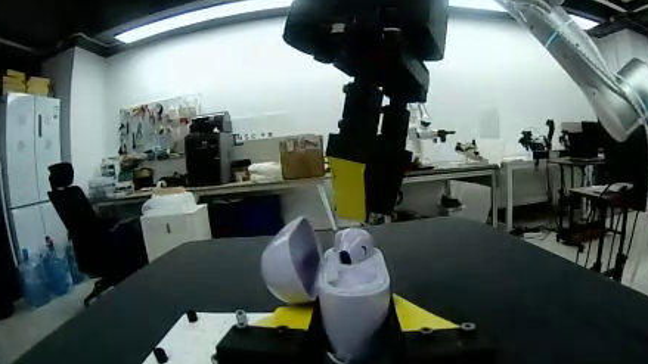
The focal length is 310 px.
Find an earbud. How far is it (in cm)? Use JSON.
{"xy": [353, 243], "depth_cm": 11.2}
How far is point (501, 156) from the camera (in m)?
2.589
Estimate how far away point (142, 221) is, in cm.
179.2
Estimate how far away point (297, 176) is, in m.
2.471
